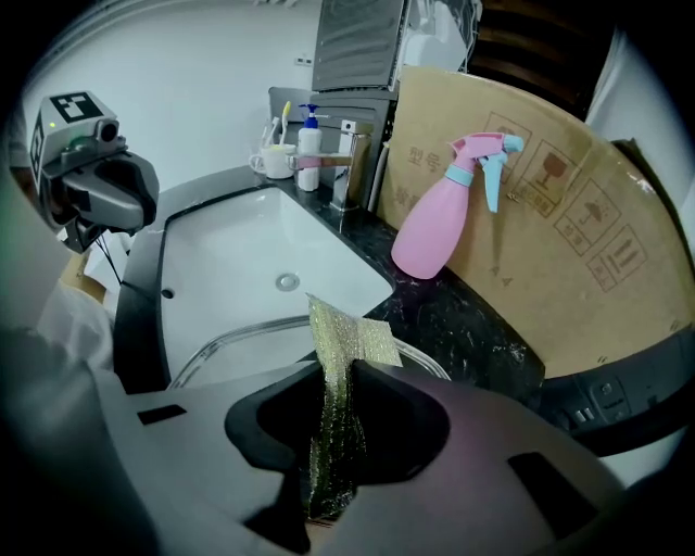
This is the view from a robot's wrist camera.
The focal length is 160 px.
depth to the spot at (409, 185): 24.4 cm
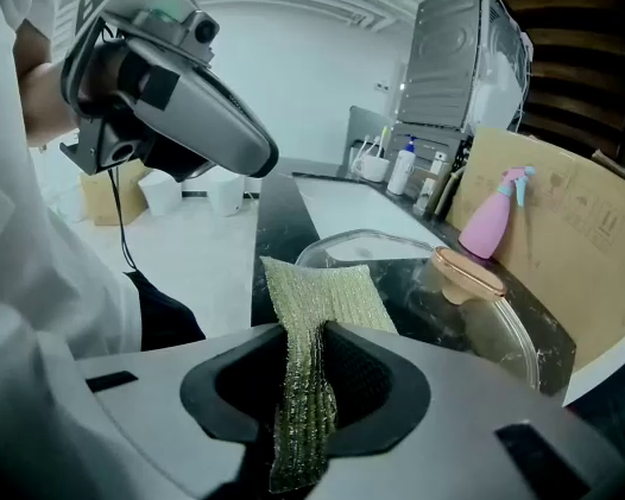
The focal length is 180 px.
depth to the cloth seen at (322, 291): 11.6 cm
